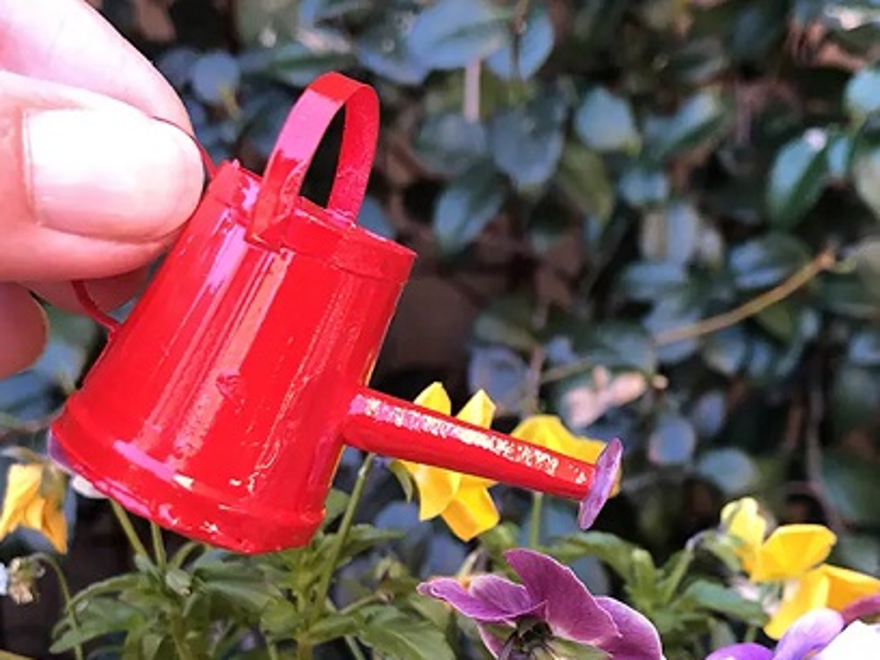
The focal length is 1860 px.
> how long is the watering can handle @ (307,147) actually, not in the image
1.5cm
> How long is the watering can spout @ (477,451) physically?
2.2cm
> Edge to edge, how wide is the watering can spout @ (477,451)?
0.4cm
